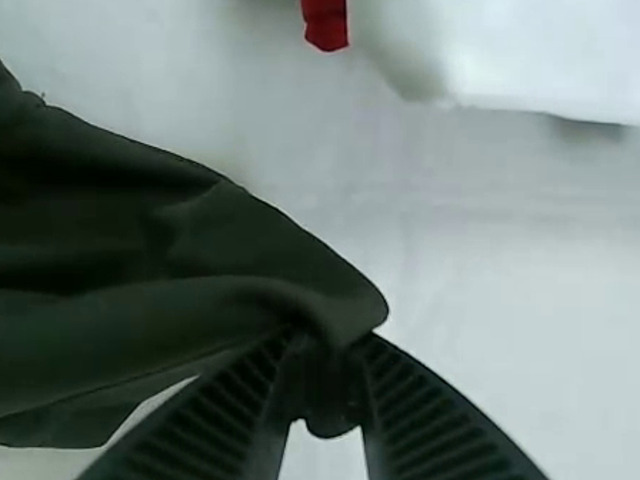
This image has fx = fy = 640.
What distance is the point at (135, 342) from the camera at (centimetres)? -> 15.4 cm
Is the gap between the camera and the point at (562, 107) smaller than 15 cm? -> yes
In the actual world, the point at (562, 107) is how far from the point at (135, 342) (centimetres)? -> 10.7 cm
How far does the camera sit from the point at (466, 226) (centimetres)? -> 18.2 cm
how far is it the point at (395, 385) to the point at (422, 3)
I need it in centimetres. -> 6.5 cm
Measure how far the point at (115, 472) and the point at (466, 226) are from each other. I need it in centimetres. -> 12.2 cm
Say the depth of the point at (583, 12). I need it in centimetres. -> 10.9 cm
